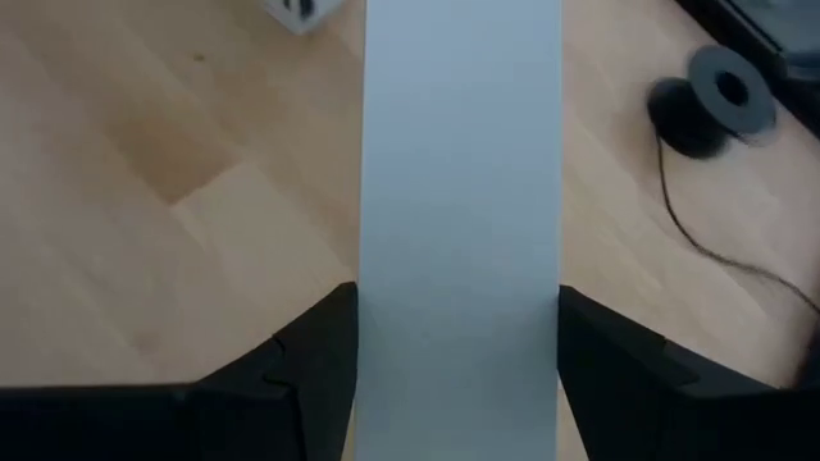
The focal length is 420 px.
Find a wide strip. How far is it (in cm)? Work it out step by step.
Pixel: (463, 192)
Edges: (361, 229), (559, 231)
Apparent size = sqrt((559 - 361)^2 + (231 - 229)^2) = 198 px
Actual size ≈ 4.9 cm
Depth = focal length * actual size / apparent size = 420 * 4.9 / 198 = 10.4 cm
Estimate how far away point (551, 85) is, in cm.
10.4
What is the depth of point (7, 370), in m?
0.162
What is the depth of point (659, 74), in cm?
30.7
